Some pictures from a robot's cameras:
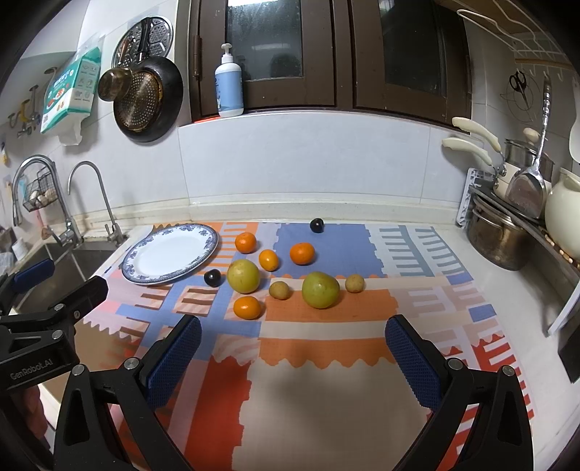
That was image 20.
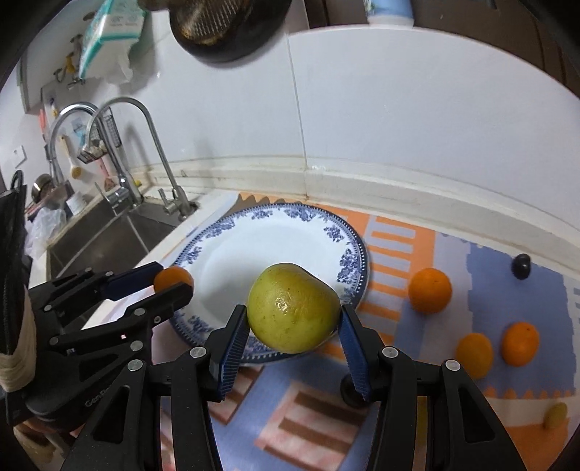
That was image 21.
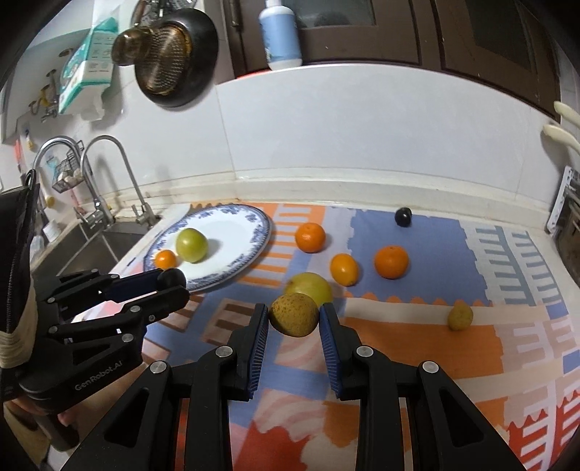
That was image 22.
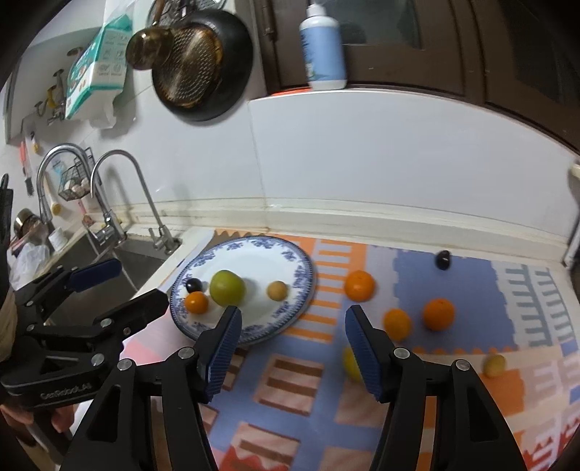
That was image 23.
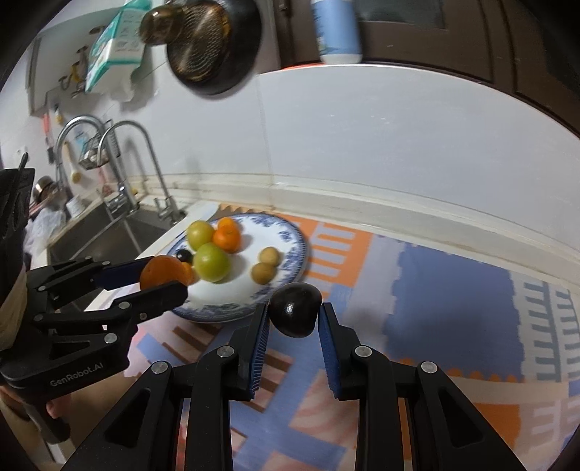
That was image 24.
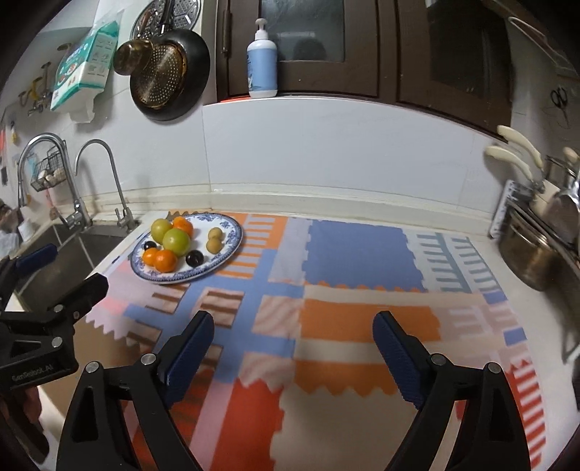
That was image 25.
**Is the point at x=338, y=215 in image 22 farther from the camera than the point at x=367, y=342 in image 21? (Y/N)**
Y

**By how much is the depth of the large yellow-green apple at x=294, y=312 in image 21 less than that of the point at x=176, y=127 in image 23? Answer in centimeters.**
26.5

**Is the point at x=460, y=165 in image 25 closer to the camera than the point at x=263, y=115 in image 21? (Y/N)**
N

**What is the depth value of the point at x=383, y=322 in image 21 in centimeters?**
17.0

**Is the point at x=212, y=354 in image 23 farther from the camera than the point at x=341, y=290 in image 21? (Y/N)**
N

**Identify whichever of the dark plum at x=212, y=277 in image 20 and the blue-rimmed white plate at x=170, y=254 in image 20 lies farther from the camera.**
blue-rimmed white plate

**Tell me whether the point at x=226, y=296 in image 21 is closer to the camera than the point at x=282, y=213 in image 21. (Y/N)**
Y

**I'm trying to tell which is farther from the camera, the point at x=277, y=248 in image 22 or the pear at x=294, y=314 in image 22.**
point at x=277, y=248 in image 22

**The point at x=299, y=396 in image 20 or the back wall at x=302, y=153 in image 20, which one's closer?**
point at x=299, y=396 in image 20

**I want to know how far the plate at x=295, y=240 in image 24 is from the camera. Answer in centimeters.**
30.9

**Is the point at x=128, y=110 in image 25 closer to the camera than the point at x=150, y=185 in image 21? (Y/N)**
Y

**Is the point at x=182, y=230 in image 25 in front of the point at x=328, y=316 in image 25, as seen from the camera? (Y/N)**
N

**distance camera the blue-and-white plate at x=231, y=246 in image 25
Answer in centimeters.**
35.6

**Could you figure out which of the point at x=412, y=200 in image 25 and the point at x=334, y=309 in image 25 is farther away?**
point at x=412, y=200 in image 25

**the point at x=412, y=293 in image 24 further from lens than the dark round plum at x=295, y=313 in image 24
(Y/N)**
Y

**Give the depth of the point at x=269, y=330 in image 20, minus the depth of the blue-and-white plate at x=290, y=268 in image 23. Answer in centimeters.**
-6.6

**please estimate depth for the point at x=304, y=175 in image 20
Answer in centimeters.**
47.8

